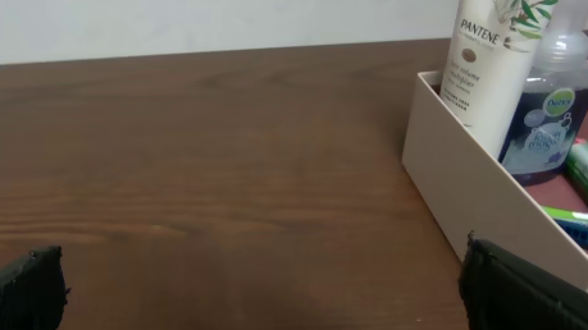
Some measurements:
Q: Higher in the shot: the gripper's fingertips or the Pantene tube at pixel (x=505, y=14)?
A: The Pantene tube at pixel (x=505, y=14).
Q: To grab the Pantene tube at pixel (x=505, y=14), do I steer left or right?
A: Right.
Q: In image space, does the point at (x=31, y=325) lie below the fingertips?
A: Yes.
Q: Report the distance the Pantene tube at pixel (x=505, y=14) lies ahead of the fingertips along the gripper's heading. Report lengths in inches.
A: Approx. 7.0 in.
